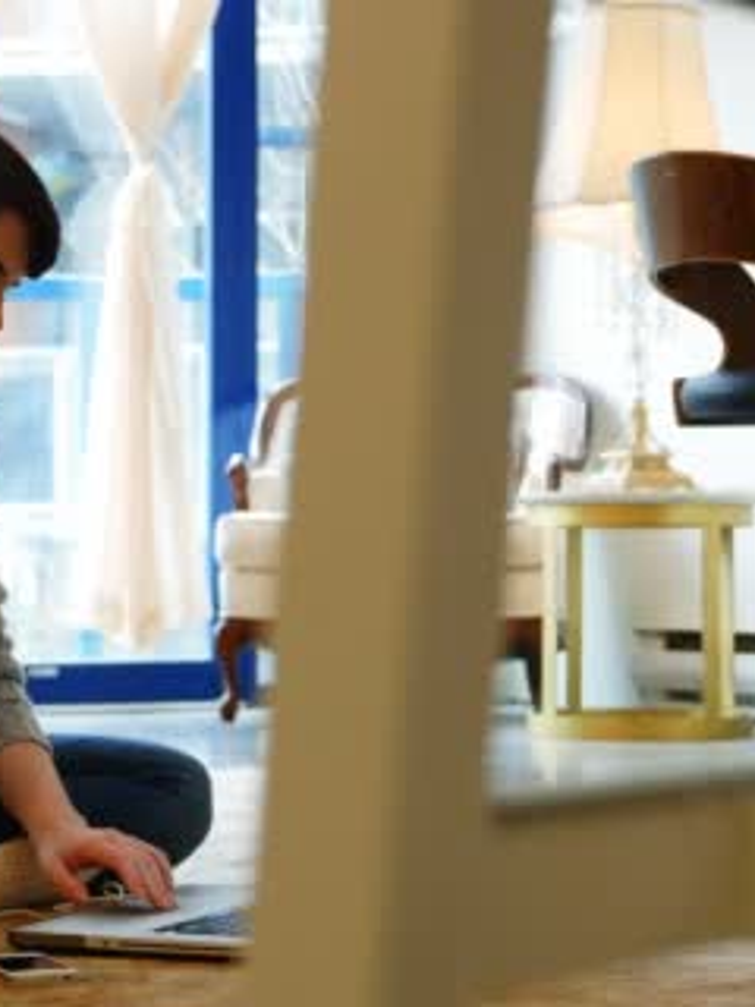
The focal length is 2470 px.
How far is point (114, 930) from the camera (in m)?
1.859
